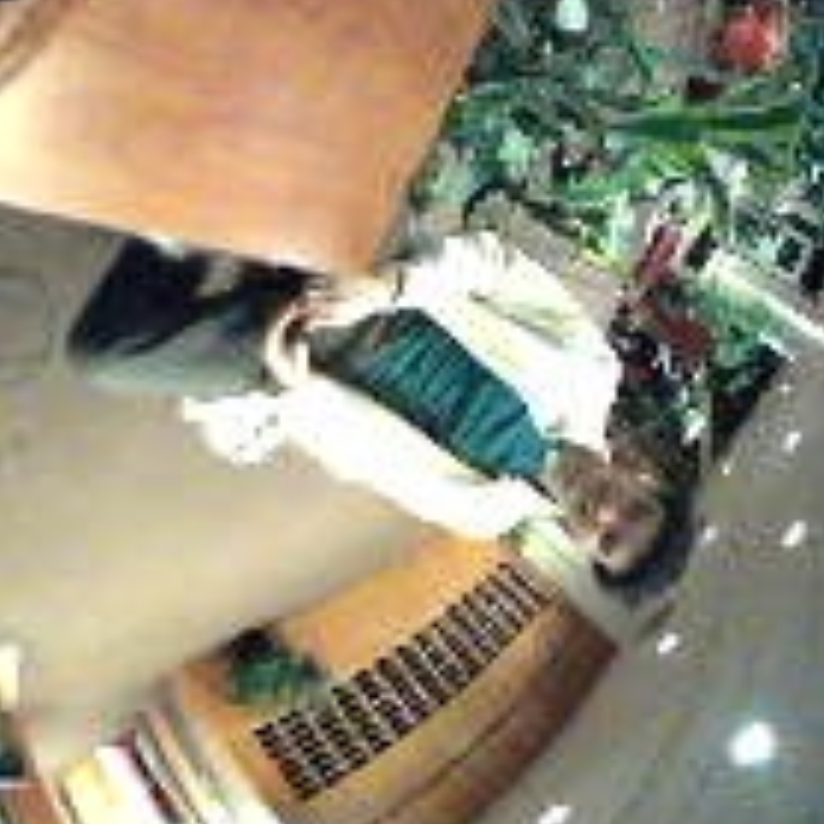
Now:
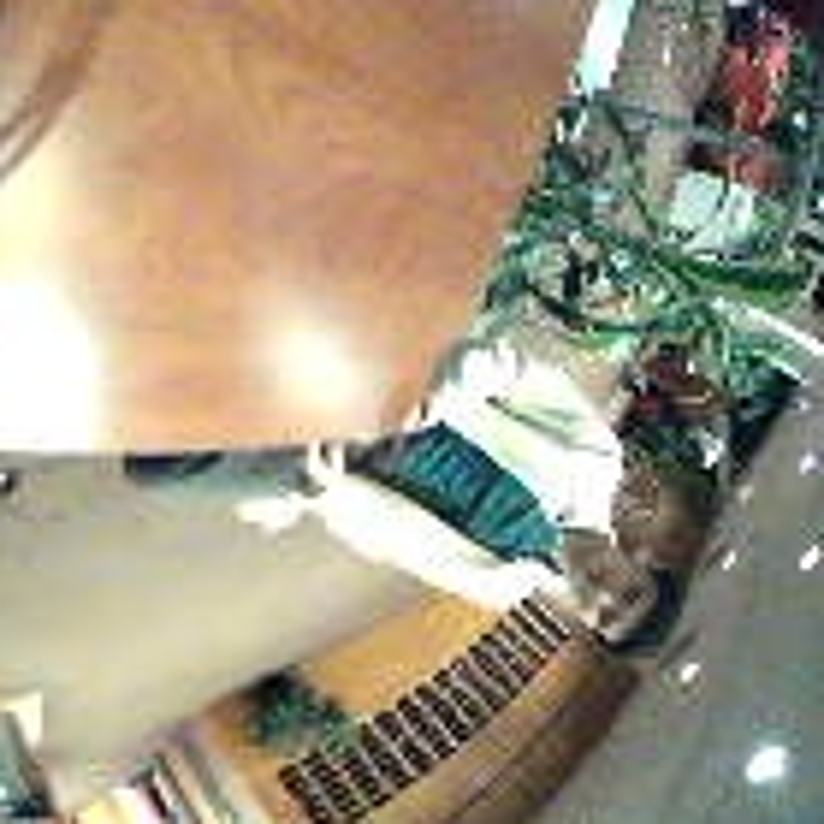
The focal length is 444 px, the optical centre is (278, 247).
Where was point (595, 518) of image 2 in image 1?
[590, 432]
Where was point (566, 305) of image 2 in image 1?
[555, 206]
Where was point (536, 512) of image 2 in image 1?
[525, 422]
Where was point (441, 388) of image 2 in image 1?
[418, 265]
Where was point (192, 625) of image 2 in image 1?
[168, 572]
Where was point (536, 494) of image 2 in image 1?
[525, 401]
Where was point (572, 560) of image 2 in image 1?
[564, 481]
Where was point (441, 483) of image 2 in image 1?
[418, 385]
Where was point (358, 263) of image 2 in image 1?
[297, 5]
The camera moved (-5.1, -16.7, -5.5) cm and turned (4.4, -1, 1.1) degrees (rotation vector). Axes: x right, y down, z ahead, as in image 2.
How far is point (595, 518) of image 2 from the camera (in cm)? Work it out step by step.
Match in image 1: (590, 432)
Lens distortion: too large to triangulate
Depth by eye ≈ 66.1 cm
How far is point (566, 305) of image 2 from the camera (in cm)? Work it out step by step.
Match in image 1: (555, 206)
Lens distortion: too large to triangulate
Depth by eye ≈ 90.8 cm
